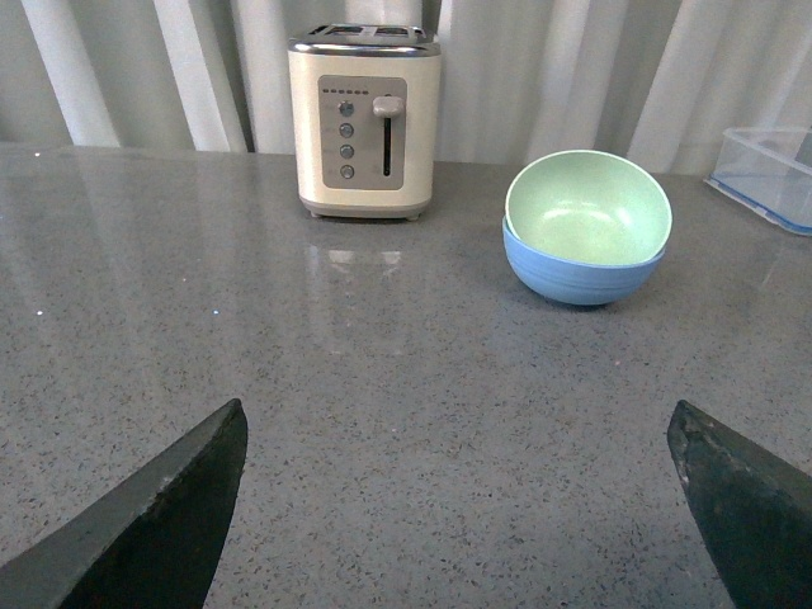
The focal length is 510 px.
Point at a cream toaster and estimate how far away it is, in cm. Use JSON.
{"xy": [364, 81], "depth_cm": 47.4}
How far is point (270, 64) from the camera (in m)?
0.704
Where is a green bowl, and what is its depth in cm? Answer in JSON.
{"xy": [581, 206], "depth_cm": 47.2}
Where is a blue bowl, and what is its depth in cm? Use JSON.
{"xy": [571, 282], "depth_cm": 39.1}
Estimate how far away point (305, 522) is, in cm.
25.1
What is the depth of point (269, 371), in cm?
34.8
